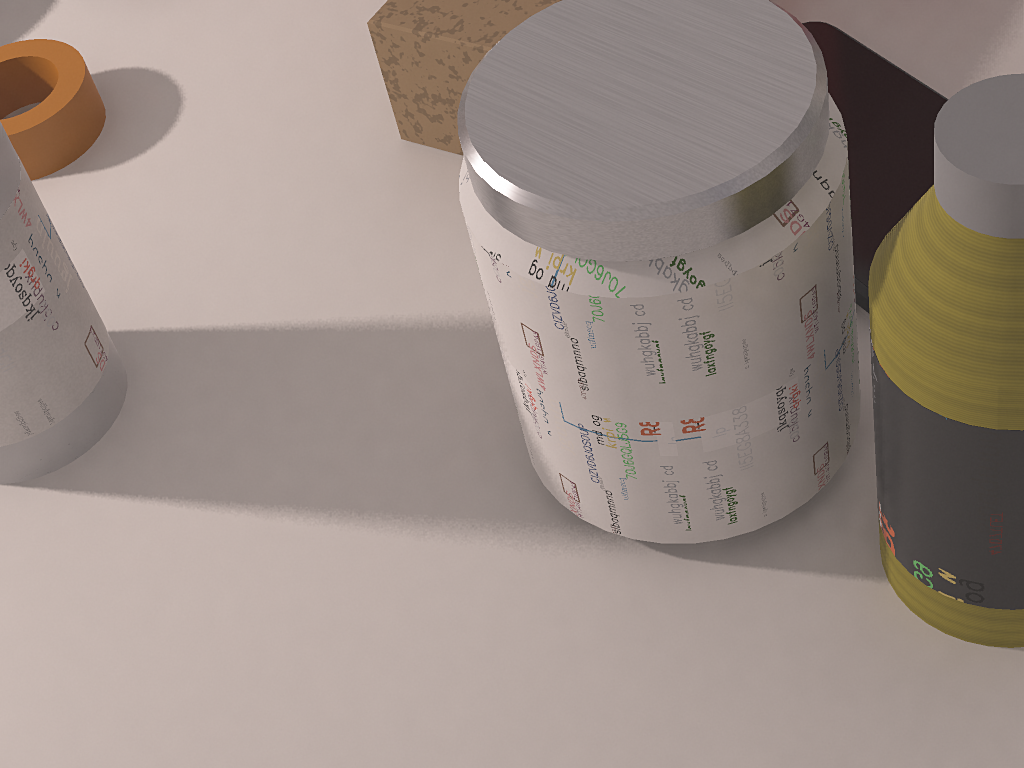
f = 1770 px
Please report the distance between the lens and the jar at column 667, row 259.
13.9 in
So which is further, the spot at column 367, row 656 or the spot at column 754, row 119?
the spot at column 367, row 656
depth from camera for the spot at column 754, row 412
15.2 in
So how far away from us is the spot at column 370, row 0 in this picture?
23.5 in
